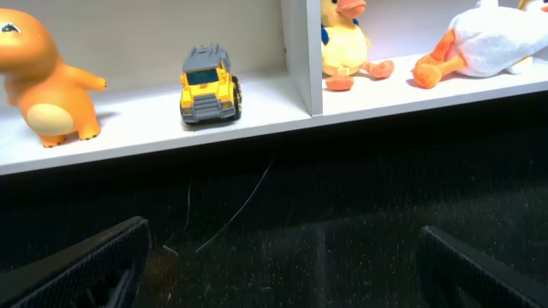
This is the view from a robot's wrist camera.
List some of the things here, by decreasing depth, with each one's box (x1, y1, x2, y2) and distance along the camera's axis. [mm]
- yellow duck plush toy: [321, 0, 394, 91]; 362 mm
- white duck plush toy: [413, 0, 548, 88]; 300 mm
- yellow toy truck: [180, 44, 241, 125]; 291 mm
- orange dinosaur toy: [0, 9, 106, 147]; 287 mm

